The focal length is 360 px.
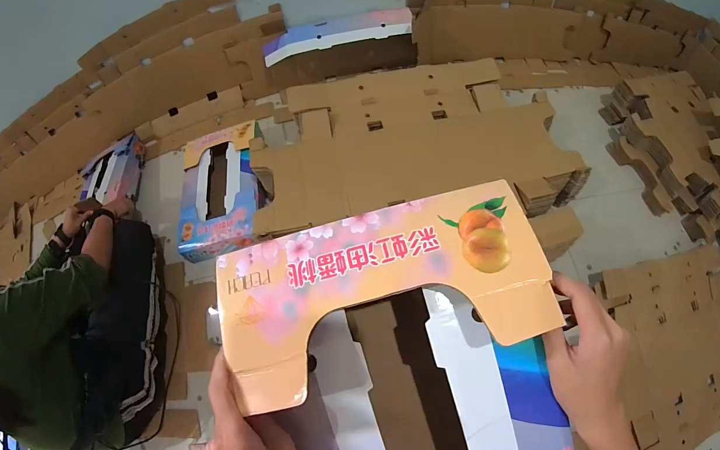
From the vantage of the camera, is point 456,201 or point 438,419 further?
point 438,419

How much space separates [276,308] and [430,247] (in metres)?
0.120

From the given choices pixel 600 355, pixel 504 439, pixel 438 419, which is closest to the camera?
pixel 600 355

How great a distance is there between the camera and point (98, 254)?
0.679 m

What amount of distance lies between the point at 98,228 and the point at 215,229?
0.321m

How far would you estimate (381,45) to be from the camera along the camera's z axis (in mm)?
1120

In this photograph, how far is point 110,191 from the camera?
0.948 metres

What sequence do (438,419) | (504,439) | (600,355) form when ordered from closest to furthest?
(600,355) < (504,439) < (438,419)

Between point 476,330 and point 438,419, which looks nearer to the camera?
point 476,330

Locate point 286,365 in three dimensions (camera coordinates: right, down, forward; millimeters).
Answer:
(-52, 93, 226)

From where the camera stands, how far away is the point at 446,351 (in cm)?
25.1

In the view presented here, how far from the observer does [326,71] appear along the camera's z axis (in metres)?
1.277

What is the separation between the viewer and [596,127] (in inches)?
42.18

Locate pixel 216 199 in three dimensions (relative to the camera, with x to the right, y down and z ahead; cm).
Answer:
(-40.3, -7.8, 94.5)

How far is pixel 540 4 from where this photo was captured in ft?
3.478

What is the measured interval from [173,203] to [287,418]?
1095 mm

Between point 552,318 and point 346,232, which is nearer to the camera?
point 552,318

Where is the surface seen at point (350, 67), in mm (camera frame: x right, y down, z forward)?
(-47, -600, 1267)

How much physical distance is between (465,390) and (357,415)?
8.5 cm

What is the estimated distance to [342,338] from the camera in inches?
10.18

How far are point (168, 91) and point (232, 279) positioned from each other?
1.210m

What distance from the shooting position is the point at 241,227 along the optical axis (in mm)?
883

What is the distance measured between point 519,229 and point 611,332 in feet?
0.350
